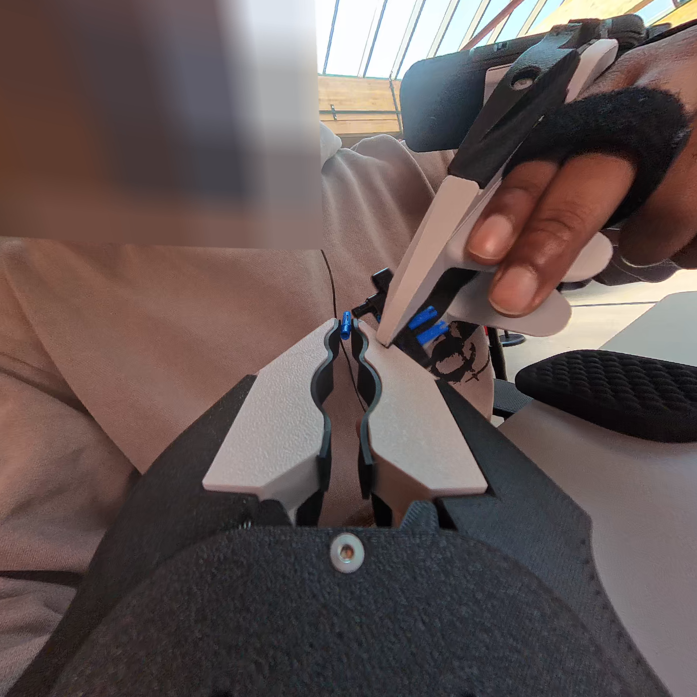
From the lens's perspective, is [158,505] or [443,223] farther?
[443,223]

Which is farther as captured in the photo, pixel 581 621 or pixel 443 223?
pixel 443 223

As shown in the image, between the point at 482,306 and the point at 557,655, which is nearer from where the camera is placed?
the point at 557,655

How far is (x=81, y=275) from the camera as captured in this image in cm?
21.2

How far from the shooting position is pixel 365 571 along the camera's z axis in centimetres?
4.8

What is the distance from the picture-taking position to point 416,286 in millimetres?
106

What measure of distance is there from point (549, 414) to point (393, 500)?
32.0 centimetres

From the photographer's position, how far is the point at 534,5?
438.9 cm

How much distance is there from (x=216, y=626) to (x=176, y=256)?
238 mm

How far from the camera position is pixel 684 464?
21.8 cm

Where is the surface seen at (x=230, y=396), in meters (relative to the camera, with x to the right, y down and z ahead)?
(-0.035, 0.014, 0.087)

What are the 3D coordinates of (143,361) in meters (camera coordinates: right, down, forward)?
(-0.146, 0.009, 0.209)

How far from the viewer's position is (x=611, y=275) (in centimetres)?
19.6

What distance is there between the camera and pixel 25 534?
0.555ft

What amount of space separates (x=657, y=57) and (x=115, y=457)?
1.204 ft

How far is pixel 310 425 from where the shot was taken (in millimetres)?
78

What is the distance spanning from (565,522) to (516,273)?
0.07m

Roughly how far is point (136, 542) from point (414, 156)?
36.7 cm

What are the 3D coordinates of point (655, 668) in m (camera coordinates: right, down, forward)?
(0.137, 0.143, 0.130)

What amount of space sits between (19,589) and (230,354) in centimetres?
16.7

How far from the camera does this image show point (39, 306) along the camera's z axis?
20.2 centimetres

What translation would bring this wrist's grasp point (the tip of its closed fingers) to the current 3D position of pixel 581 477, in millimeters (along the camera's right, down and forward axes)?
(185, 117, 79)

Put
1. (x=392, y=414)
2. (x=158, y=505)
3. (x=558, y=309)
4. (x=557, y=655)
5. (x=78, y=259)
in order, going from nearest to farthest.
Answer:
(x=557, y=655) → (x=158, y=505) → (x=392, y=414) → (x=558, y=309) → (x=78, y=259)

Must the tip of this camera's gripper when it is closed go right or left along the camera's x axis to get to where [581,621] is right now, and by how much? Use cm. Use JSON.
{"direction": "right", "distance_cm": 3.6}

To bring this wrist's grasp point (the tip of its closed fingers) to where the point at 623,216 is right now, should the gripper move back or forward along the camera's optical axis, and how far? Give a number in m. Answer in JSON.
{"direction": "back", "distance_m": 0.054}

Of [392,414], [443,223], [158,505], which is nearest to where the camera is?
[158,505]

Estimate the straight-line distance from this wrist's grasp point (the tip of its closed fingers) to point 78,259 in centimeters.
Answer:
21.2
